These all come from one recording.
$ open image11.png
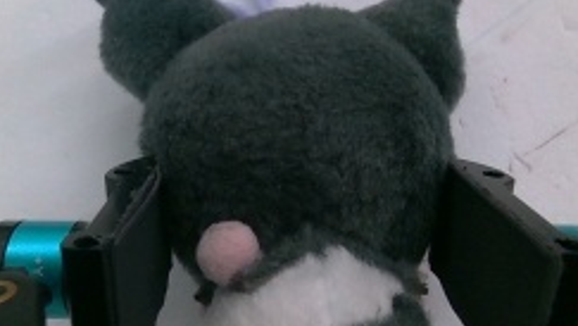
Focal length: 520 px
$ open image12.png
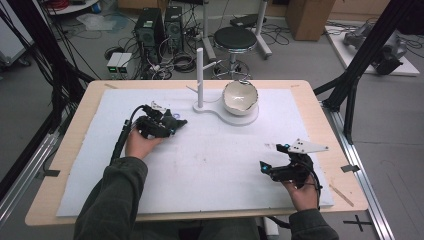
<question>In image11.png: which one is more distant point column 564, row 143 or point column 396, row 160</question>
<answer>point column 564, row 143</answer>
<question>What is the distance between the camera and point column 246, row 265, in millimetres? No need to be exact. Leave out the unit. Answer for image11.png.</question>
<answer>79</answer>
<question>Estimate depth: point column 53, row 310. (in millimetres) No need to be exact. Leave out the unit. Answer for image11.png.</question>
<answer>73</answer>
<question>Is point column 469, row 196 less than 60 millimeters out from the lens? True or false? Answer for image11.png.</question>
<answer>false</answer>
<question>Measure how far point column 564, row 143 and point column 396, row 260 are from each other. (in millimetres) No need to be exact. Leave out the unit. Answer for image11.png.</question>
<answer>87</answer>
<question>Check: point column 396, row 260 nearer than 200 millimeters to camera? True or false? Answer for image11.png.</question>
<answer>true</answer>
